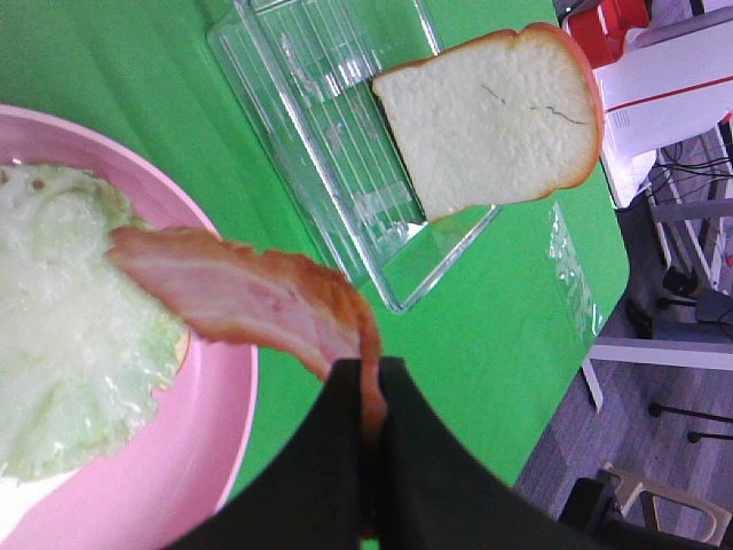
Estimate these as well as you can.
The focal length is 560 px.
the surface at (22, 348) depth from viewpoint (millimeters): 205
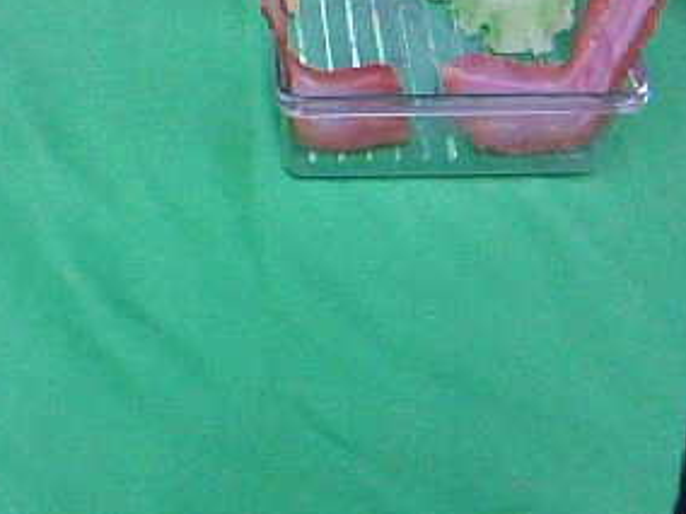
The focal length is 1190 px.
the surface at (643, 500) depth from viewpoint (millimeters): 399
